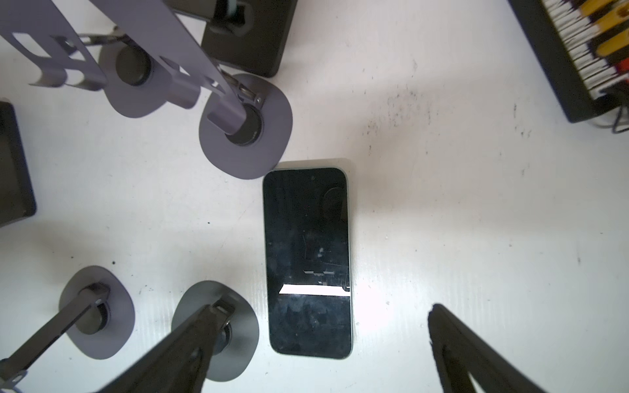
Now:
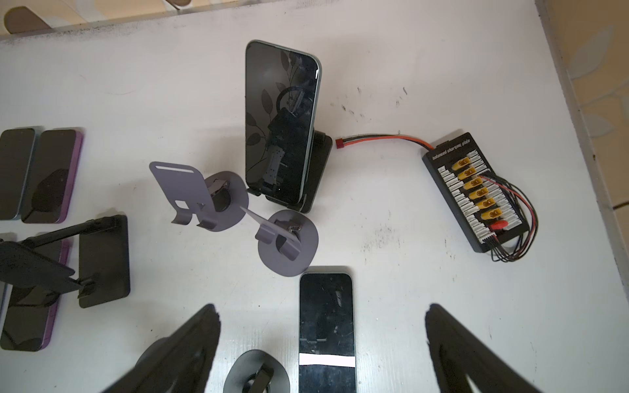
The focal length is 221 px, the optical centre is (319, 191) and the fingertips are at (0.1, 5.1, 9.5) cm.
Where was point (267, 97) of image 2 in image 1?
out of view
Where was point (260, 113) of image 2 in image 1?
out of view
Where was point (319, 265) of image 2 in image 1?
[294, 159]
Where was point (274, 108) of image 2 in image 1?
out of view
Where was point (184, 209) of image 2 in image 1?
[46, 59]
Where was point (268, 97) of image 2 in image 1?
out of view
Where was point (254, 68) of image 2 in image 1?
out of view
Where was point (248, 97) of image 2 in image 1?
out of view
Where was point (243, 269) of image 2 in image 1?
[181, 171]
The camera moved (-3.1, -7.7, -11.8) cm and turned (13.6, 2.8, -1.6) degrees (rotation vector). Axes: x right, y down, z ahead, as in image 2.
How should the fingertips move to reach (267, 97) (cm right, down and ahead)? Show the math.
In image 1: out of view, so can't triangulate
Depth ~ 20.8 cm
Right of the camera ~ -4.9 cm
Down from the camera ~ -8.3 cm
Offset = (right, down, depth) - fingertips = (-4.9, -8.3, 20.8) - (0.1, 5.1, 9.5) = (-5.0, -13.4, 11.3) cm
Between the fingers? no
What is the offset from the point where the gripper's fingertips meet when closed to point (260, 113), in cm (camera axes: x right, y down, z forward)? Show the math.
In image 1: out of view, so can't triangulate
Depth ~ 21.7 cm
Right of the camera ~ -5.8 cm
Down from the camera ~ -7.2 cm
Offset = (right, down, depth) - fingertips = (-5.8, -7.2, 21.7) - (0.1, 5.1, 9.5) = (-5.9, -12.3, 12.2) cm
Between the fingers? no
